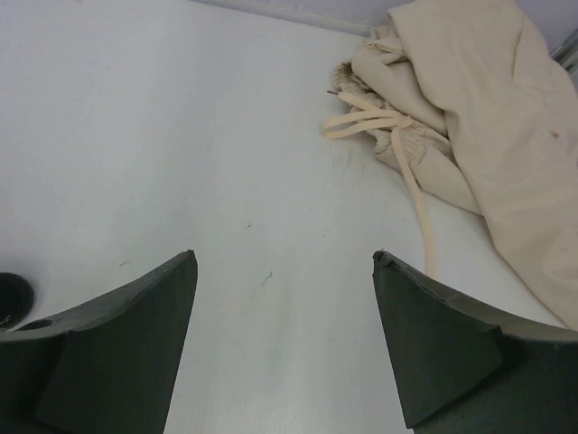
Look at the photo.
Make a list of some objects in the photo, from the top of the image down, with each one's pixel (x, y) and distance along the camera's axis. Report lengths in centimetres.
- beige cloth: [480, 74]; 41.6 cm
- black round object: [16, 295]; 28.3 cm

